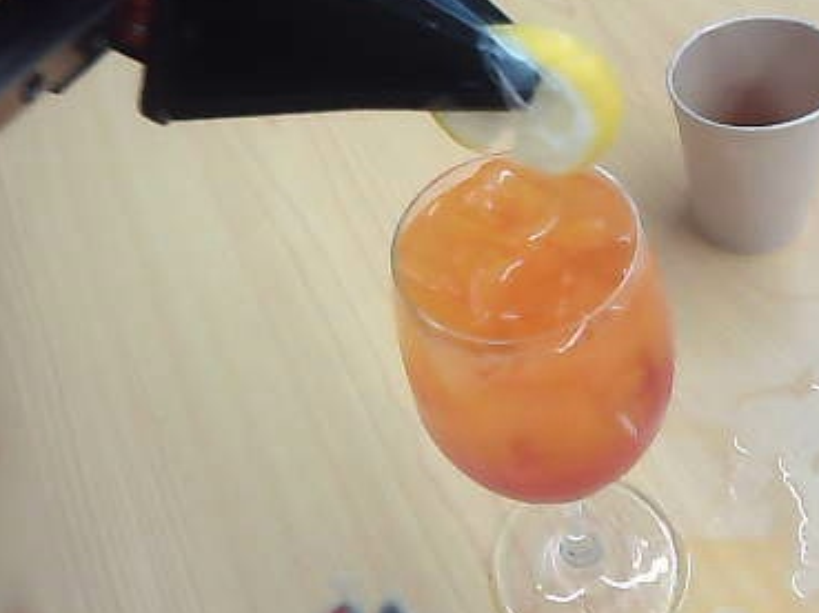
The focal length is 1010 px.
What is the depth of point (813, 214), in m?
0.499
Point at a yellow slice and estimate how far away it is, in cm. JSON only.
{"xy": [555, 101], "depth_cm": 22.8}
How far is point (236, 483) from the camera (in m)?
0.456
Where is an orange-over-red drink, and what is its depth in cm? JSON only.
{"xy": [524, 283], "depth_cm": 25.1}
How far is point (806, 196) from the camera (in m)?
0.466
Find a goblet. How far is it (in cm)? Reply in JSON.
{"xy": [538, 389], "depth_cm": 24.4}
